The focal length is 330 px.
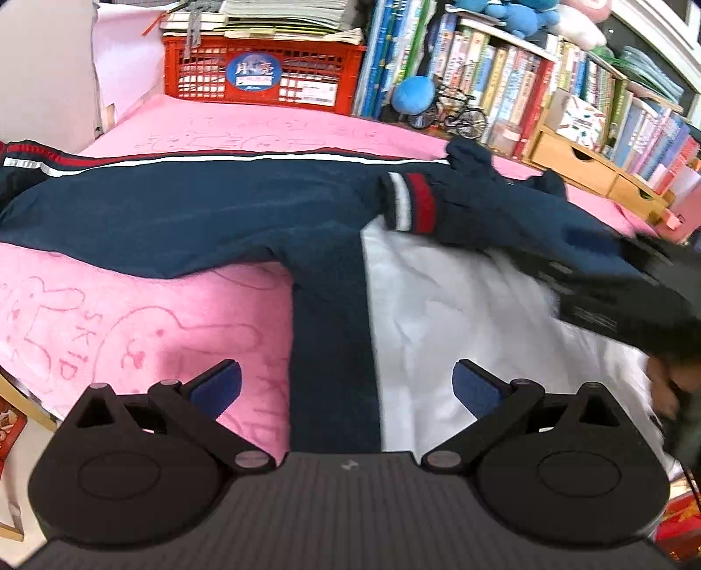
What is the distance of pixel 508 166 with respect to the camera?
50.5 cm

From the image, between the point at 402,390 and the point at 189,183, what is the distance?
0.274 meters

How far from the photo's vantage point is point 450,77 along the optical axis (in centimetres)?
48.5

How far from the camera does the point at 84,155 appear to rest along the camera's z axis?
12.46 inches

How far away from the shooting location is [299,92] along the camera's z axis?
485mm

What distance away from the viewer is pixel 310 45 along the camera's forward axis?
41.9 centimetres

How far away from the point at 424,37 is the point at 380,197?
380mm

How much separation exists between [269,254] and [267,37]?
37.7 centimetres

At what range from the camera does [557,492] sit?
4.2cm

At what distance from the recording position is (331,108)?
50.4cm

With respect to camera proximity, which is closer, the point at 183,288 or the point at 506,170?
the point at 183,288

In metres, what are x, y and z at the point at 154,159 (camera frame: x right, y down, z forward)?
(-0.233, -0.151, 0.322)

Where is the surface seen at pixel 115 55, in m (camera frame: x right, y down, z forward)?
(-0.353, -0.344, 0.301)

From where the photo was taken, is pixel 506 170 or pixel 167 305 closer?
pixel 167 305

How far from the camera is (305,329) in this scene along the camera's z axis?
0.627ft

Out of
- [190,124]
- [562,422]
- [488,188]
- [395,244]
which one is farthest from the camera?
[190,124]

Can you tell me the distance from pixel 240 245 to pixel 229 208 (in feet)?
0.204

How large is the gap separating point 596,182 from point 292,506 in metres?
0.783

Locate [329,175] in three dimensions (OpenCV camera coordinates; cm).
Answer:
(-2.0, -11.2, 32.3)

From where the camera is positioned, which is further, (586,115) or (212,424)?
(586,115)

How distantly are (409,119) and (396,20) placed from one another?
185 mm

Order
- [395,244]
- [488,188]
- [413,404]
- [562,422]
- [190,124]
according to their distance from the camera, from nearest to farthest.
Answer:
[562,422], [413,404], [395,244], [488,188], [190,124]

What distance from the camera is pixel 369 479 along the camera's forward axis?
54 mm
